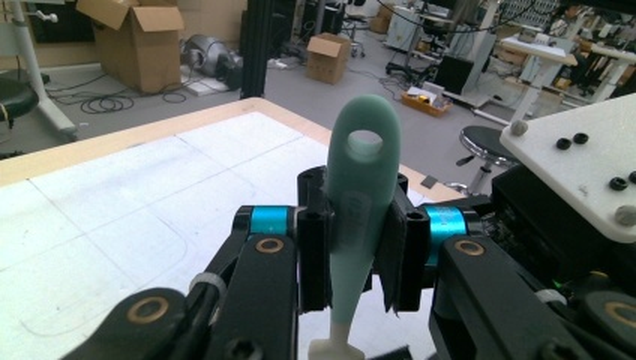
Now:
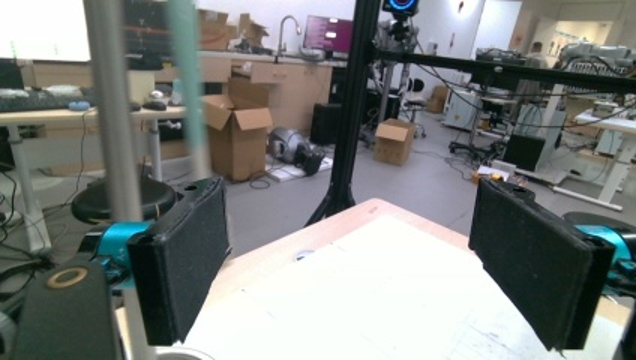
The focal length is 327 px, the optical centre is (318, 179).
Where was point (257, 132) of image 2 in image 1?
[166, 37]
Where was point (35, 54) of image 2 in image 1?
out of view
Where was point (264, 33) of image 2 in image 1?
out of view
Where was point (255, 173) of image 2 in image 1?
[169, 85]
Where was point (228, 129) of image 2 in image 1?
[129, 30]
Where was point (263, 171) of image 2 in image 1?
[178, 84]
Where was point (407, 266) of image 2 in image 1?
[255, 158]
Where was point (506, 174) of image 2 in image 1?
[433, 96]
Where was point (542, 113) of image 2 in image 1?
[474, 35]
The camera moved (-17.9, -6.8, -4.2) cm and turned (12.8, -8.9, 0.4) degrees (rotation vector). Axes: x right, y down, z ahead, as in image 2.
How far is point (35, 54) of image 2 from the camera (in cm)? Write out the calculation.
In image 1: out of view, so can't triangulate
Depth by eye ≈ 138.3 cm
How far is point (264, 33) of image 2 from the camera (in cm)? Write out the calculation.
In image 1: out of view, so can't triangulate
Depth by eye ≈ 310.5 cm
